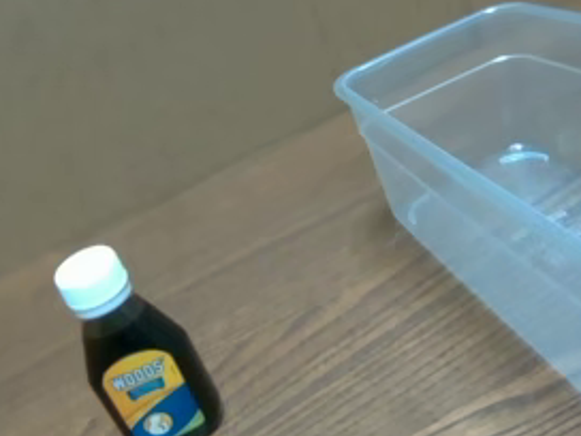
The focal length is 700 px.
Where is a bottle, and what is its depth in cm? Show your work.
Pixel: (152, 383)
Edges: (88, 375), (177, 325)
Size in the image = √((177 − 88)² + (375 − 325)²) = 102 px
True size ≈ 4.8 cm
Depth = focal length × true size ÷ size in the image = 700 × 4.8 ÷ 102 = 32.9 cm
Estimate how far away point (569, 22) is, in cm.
38.1
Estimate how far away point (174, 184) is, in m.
0.624
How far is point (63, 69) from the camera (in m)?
0.557
